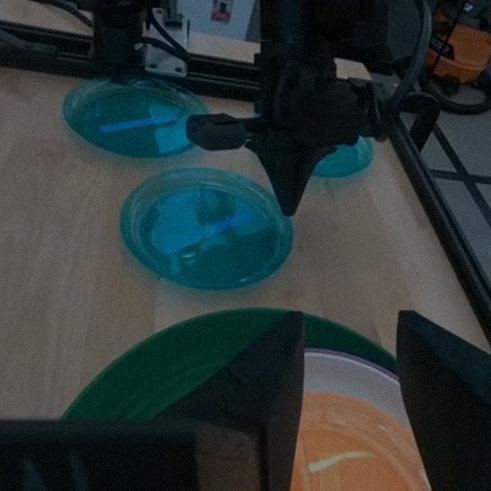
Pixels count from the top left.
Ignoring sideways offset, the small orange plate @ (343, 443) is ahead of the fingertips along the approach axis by 11.2 centimetres.
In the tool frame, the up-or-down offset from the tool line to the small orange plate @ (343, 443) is 14.3 centimetres down.
